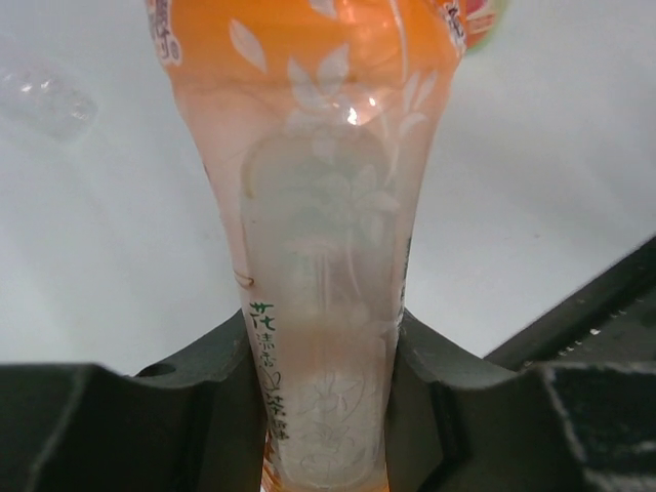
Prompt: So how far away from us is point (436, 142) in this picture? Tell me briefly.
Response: I'd estimate 36.2 centimetres.

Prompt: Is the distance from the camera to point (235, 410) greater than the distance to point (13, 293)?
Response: nope

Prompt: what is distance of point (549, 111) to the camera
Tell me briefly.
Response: 35.2 centimetres.

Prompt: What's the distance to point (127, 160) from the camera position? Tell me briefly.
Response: 39.7 centimetres, roughly.

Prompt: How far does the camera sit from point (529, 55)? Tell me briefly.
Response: Around 35.8 centimetres.

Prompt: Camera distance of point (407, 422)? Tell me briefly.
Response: The camera is 8.5 centimetres from point (407, 422).

